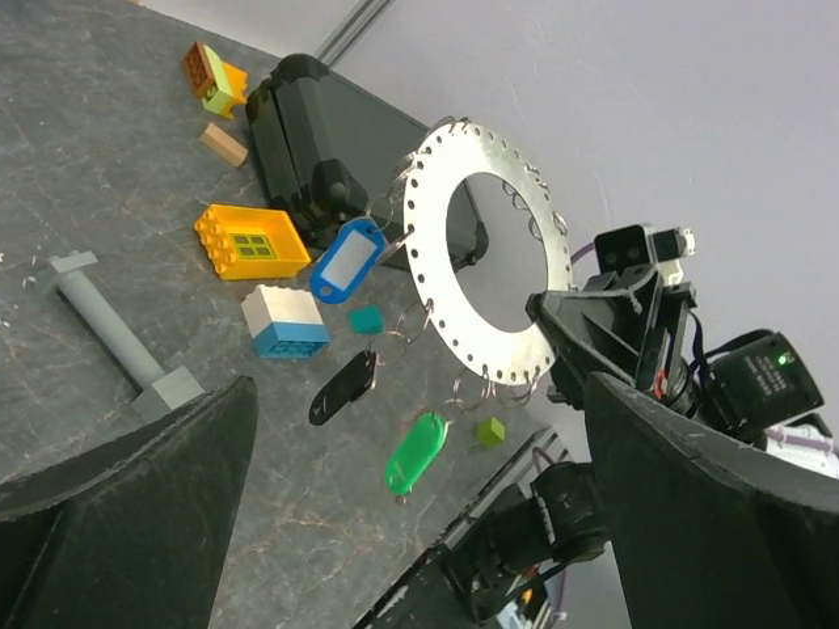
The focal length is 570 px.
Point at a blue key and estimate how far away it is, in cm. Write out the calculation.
Pixel: (348, 258)
Opposite edges: (319, 299), (375, 222)
Size in the image = √((375 - 319)² + (299 - 222)²) = 95 px
Actual size ≈ 4.6 cm
Distance = focal length × actual size / size in the image = 570 × 4.6 / 95 = 27.6 cm
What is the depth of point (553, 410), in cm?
88.5
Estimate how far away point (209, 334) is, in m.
0.48
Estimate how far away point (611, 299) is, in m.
0.35
